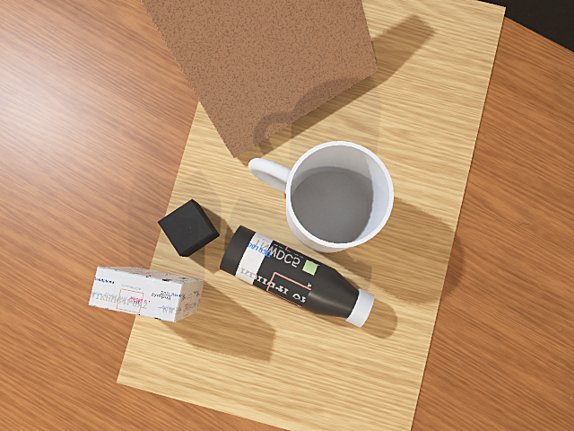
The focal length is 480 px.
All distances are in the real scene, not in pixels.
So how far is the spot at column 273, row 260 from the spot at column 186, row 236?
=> 7.6 centimeters.
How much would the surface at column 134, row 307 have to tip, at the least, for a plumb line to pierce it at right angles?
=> 0°.
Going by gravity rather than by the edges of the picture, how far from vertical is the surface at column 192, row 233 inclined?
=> 90°.
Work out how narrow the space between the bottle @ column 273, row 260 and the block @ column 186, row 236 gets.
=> 1.6 centimeters.
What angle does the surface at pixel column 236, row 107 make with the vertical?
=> 39°.
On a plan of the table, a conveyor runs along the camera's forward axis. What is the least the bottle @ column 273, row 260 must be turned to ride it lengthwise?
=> 65°.
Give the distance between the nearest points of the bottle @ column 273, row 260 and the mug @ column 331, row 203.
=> 0.8 centimeters.
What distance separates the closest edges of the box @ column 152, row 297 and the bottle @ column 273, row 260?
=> 2.0 centimeters.
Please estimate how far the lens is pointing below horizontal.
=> 84°.
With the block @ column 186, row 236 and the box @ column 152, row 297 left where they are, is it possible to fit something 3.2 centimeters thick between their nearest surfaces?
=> No.
